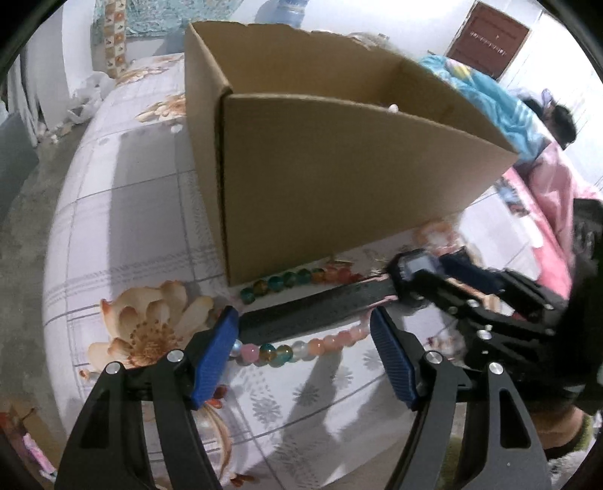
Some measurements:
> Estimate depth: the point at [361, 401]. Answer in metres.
Depth: 0.121 metres.
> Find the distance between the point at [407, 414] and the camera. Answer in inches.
Roughly 4.8 inches.
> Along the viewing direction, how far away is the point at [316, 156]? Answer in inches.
It's roughly 2.6 inches from the lens.
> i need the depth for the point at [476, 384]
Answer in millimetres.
The camera is 58 millimetres from the point at [476, 384].
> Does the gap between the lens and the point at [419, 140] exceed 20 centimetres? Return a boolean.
false
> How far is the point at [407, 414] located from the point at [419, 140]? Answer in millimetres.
~164 millimetres
